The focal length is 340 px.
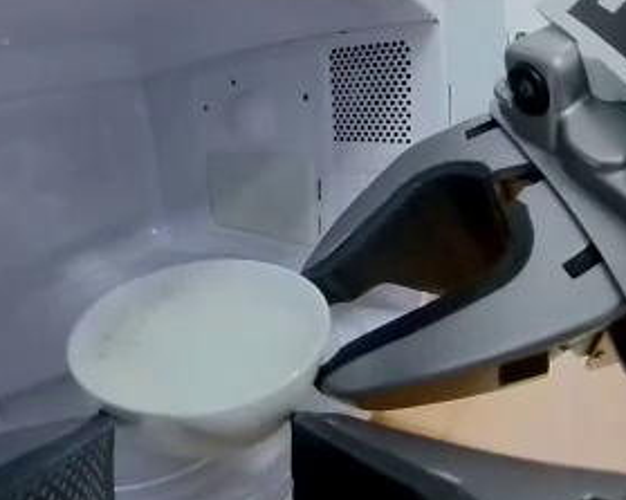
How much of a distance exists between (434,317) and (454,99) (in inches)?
6.36

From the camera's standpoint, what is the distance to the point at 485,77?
0.198 meters

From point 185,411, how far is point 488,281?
0.092 metres

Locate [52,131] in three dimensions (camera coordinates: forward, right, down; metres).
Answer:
(0.215, -0.207, -0.103)

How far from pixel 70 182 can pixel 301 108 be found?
207 millimetres

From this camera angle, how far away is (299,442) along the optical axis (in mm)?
90

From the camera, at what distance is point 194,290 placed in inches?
4.84

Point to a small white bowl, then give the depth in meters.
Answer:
[196, 339], 0.104 meters

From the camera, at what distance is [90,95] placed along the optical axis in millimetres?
236

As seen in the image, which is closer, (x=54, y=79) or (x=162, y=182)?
(x=54, y=79)

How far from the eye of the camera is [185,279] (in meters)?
0.127

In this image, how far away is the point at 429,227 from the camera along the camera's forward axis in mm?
155

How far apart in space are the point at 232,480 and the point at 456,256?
138 mm

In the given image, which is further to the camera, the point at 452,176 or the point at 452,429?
the point at 452,429

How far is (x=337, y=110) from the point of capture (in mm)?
209

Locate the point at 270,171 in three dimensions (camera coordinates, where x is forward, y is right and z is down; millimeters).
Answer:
(249, -30, -59)

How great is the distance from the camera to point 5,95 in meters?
0.170

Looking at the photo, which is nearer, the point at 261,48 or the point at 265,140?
the point at 261,48
